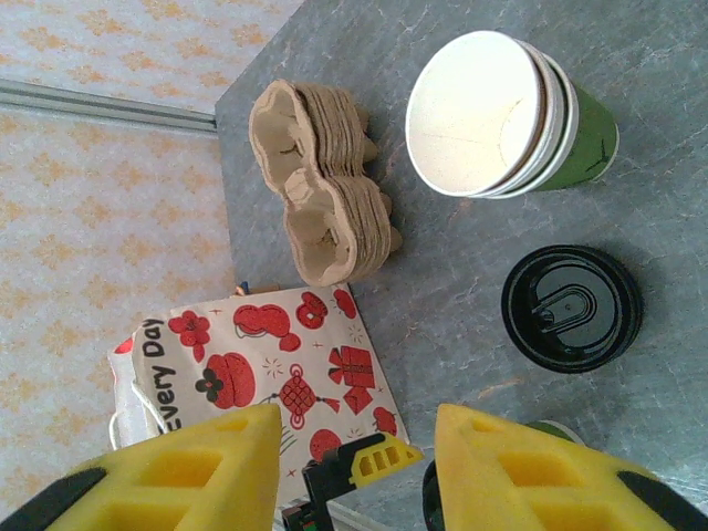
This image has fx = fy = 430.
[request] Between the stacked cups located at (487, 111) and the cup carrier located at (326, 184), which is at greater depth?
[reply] The cup carrier
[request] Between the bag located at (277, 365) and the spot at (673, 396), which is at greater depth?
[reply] The bag located at (277, 365)
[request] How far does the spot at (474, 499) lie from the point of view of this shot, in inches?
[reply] 2.6 in
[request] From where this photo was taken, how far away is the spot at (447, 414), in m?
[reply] 0.085 m
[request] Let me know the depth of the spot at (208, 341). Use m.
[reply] 0.418 m
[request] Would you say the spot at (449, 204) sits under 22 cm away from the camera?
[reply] No
